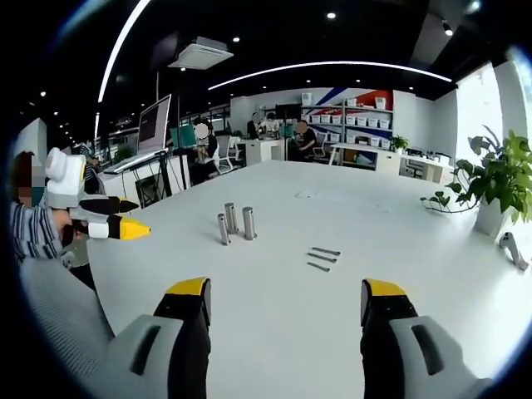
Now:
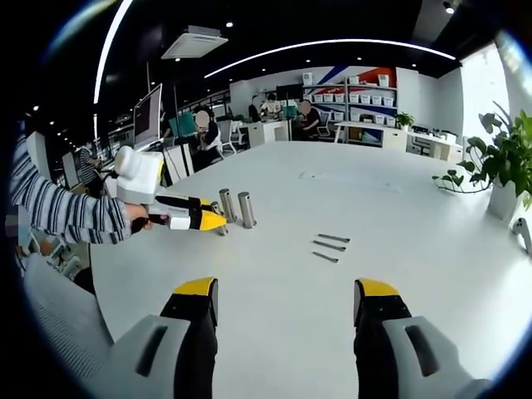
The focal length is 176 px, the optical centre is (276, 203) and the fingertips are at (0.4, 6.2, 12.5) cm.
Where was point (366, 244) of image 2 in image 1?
[355, 257]
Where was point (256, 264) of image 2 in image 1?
[256, 271]
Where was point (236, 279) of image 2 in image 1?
[235, 285]
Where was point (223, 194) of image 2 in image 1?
[228, 207]
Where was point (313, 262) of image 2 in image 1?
[307, 272]
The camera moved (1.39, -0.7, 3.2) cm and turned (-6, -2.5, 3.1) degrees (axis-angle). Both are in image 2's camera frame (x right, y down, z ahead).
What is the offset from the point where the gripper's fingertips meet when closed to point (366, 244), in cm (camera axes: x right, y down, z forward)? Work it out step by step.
In image 1: (355, 257)
Lens distortion: too large to triangulate
Estimated depth ≈ 24.6 cm
Right of the camera ≈ 14.0 cm
Down from the camera ≈ 6.5 cm
From the fingertips = (right, down, depth) − fingertips = (14.0, 6.5, 24.6) − (0.4, 6.2, 12.5) = (13.6, 0.3, 12.1) cm
Would closing now pinch that exact spot? no
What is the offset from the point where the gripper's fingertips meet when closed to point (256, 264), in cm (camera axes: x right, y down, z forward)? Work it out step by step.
In image 1: (256, 271)
Lens distortion: too large to triangulate
Estimated depth ≈ 23.7 cm
Right of the camera ≈ -2.9 cm
Down from the camera ≈ 8.7 cm
From the fingertips = (right, down, depth) − fingertips = (-2.9, 8.7, 23.7) − (0.4, 6.2, 12.5) = (-3.3, 2.5, 11.2) cm
Would closing now pinch that exact spot? no
